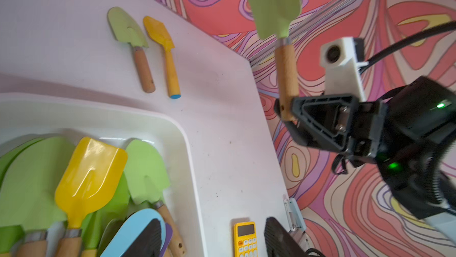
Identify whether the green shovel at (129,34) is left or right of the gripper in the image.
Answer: Left.
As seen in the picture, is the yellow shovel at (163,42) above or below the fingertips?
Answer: Above.
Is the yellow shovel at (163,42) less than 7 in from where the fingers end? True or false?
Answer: False.
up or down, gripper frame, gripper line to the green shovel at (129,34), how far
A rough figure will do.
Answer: 4 in up.
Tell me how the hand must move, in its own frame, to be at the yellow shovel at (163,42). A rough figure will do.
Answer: 4 in left, 3 in up, 15 in forward.
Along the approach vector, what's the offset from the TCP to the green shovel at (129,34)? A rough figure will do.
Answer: Roughly 13 in.
